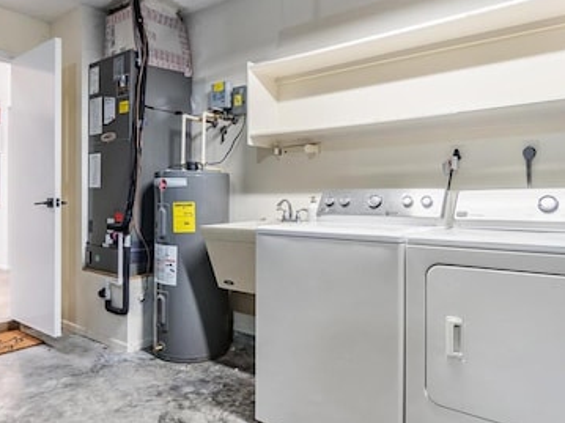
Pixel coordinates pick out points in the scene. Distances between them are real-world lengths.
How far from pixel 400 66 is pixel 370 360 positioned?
155 centimetres

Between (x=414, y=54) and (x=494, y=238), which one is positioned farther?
(x=414, y=54)

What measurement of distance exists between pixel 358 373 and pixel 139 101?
2.27 metres

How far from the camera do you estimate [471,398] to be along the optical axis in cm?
154

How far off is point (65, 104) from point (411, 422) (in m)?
3.30

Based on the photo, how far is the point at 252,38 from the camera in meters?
3.11

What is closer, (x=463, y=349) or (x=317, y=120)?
(x=463, y=349)

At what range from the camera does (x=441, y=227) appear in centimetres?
220

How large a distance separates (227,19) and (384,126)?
5.29 feet

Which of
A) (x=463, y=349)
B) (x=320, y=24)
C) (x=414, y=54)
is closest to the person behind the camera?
(x=463, y=349)

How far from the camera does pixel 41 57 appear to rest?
303 cm

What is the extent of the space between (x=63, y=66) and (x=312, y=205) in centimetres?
233

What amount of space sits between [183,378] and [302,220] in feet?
3.88

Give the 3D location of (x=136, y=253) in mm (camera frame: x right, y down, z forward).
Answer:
(-1030, 297, 3081)

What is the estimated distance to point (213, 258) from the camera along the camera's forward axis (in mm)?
2603

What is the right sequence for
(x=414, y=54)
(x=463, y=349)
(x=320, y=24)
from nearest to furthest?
1. (x=463, y=349)
2. (x=414, y=54)
3. (x=320, y=24)

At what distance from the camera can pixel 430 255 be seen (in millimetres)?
1624

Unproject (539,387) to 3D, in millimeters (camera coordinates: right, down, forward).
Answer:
(788, 545, 1436)

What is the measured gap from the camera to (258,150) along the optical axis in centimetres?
307

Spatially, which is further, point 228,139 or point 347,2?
point 228,139

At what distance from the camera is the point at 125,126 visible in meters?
3.03

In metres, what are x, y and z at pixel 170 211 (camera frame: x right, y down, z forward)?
(-0.72, 0.00, 2.84)

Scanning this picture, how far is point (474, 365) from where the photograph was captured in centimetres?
153
